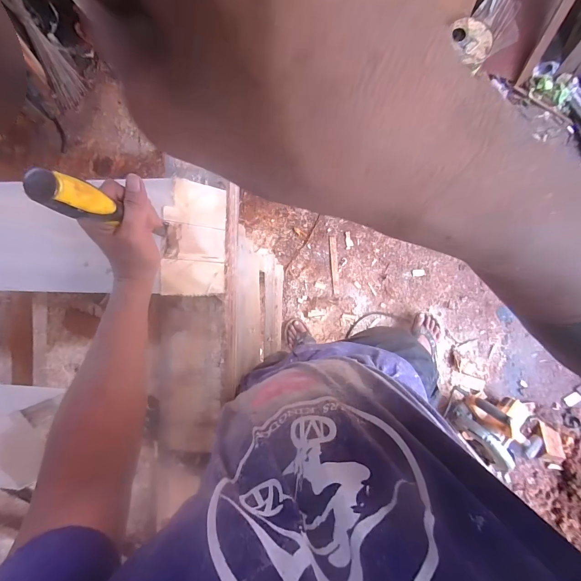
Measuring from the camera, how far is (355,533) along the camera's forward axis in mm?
180

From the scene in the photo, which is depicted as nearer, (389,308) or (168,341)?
(168,341)

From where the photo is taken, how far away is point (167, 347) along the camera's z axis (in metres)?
0.520

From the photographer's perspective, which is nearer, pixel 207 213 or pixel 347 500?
pixel 347 500

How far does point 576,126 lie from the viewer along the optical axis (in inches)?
48.81

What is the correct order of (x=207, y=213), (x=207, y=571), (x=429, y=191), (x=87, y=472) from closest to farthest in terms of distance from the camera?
(x=207, y=571) → (x=87, y=472) → (x=207, y=213) → (x=429, y=191)

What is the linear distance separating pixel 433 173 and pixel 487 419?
3.423 ft

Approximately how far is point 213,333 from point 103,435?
212 millimetres

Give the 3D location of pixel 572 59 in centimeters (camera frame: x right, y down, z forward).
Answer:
(106.9, -87.6, 118.2)

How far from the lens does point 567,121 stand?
1.243 metres

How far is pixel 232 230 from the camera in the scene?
53.3 cm

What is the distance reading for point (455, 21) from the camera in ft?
3.587

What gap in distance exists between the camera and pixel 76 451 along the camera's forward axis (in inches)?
11.88

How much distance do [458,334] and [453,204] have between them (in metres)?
0.712

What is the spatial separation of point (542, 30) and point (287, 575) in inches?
68.04

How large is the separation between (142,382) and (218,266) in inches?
8.30

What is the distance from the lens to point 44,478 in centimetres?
28.6

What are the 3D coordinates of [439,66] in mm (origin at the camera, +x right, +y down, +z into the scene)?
(554, -834, 1160)

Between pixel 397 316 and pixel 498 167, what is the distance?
0.795 metres

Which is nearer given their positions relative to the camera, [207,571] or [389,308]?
[207,571]

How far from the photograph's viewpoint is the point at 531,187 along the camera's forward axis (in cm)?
136.4

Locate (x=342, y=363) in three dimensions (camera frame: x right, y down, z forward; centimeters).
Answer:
(6.6, 9.3, 39.7)

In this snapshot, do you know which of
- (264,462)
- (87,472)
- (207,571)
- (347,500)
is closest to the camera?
(207,571)
